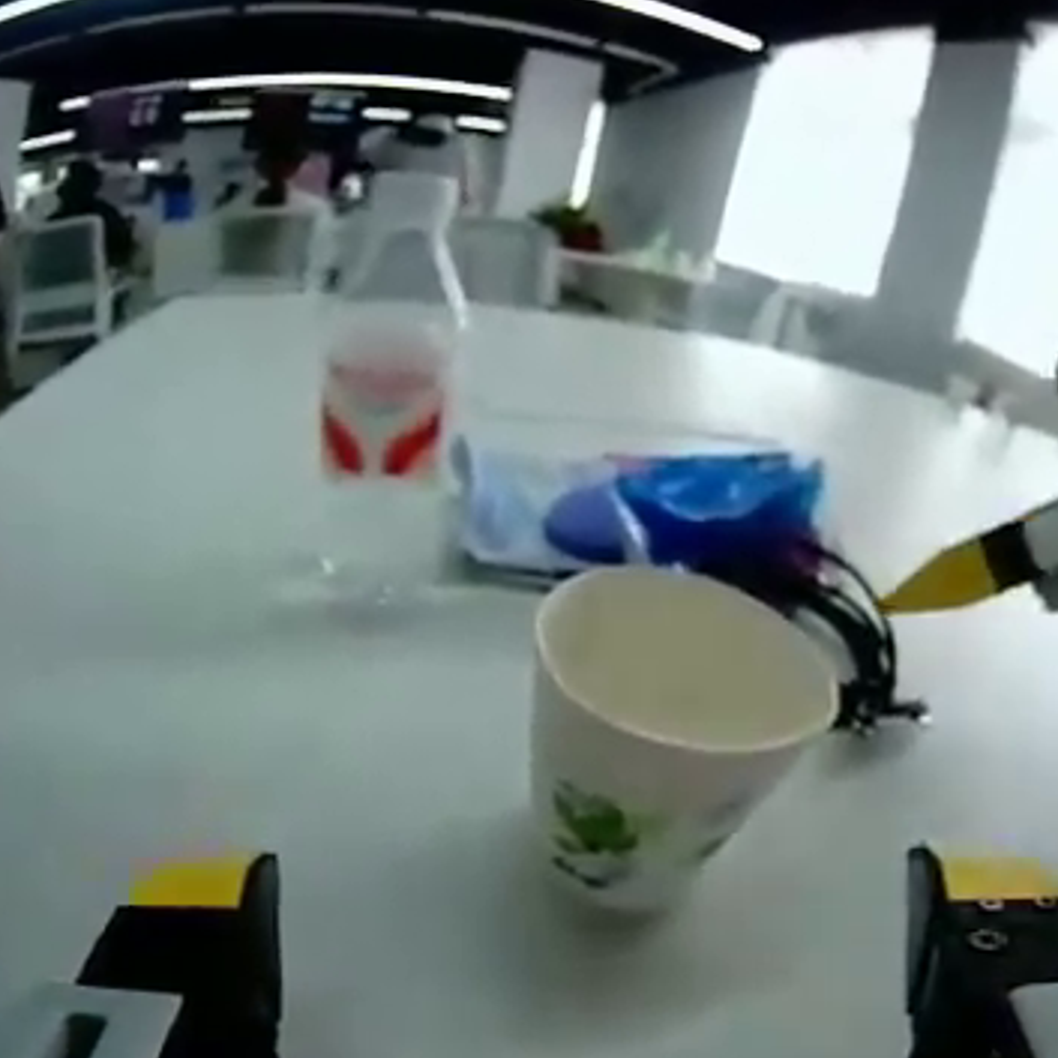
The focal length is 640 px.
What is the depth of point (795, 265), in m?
3.36
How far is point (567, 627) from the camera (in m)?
0.16
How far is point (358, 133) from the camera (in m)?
2.47
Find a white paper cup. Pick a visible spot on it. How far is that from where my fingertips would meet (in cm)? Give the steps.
Where the fingertips would meet: pixel (562, 833), depth ≈ 12.4 cm
White paper cup: pixel (681, 696), depth ≈ 18.5 cm
Forward = object depth − fingertip depth = 18.5 − 12.4 = 6.1 cm
Right of the fingertips ≈ 3.4 cm
Down from the fingertips ≈ -1.8 cm
Straight-line distance = √(forward² + right² + down²) = √(6.1² + 3.4² + (-1.8)²) = 7.2 cm
